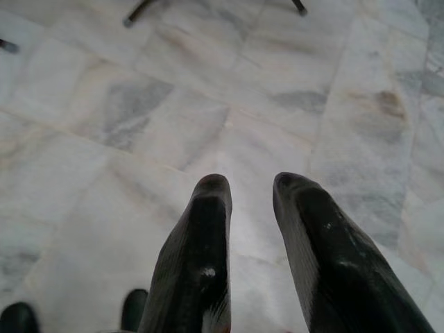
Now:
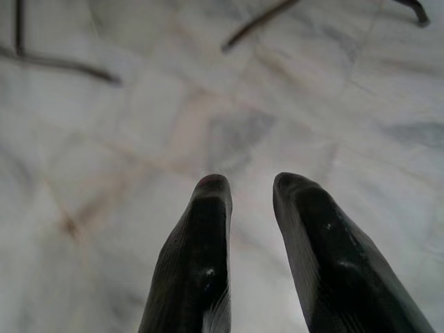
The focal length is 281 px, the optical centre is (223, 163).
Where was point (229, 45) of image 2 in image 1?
[130, 20]
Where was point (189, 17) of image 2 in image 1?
out of view
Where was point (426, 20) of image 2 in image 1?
[304, 10]
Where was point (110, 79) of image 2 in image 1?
[6, 46]
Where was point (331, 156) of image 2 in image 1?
[223, 119]
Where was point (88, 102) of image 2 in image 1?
out of view
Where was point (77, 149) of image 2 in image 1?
out of view
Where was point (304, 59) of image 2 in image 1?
[201, 36]
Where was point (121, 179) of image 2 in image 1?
[16, 142]
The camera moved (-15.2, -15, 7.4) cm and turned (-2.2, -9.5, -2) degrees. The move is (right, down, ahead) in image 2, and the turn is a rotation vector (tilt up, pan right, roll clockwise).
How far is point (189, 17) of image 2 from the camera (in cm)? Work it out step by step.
Same point in image 1: out of view, so can't triangulate
Depth ≈ 89.6 cm
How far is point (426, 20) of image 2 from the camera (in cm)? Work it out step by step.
Same point in image 1: (304, 10)
Lens distortion: small
With the camera's turn undone = (304, 10) rotated by (2.2, 9.5, 2) degrees = (366, -11)
Parallax in x = 366 - 426 = -60 px
Pixels from centre = 366 - 223 = 143 px
Depth = (focal length × move right - pixels from centre × move ahead) / parallax = (281 × (-15.2) - 143 × 7.4) / (-60) = (-4271.2 - 1058.2) / (-60) = -5329.4 / (-60) = 88.8 cm
